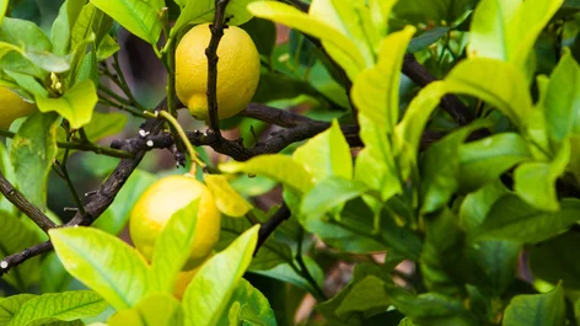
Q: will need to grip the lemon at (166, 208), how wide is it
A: approximately 6.4 cm
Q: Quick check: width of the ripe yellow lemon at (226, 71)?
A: approximately 6.7 cm
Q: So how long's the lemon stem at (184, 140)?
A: approximately 5.0 cm
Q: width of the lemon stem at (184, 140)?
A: approximately 0.5 cm
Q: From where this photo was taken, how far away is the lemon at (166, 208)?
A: approximately 97.0 cm
